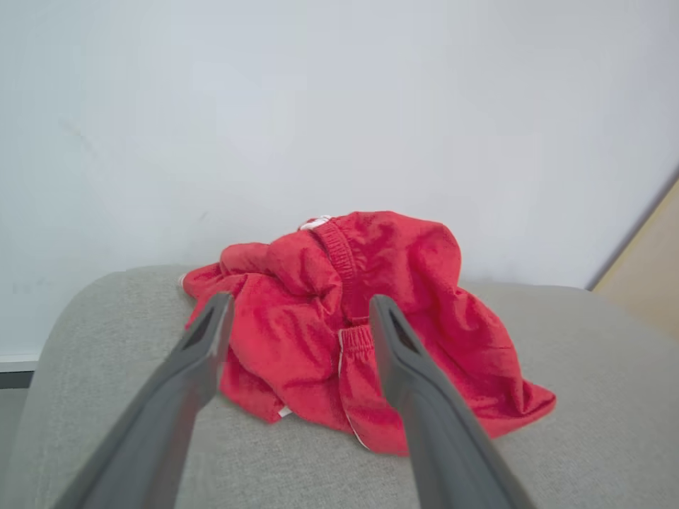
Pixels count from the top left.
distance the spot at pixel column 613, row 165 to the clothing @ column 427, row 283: 84.6 centimeters
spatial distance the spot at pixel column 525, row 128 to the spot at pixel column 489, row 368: 57.2 centimeters
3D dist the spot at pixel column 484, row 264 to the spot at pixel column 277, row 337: 72.6 centimeters
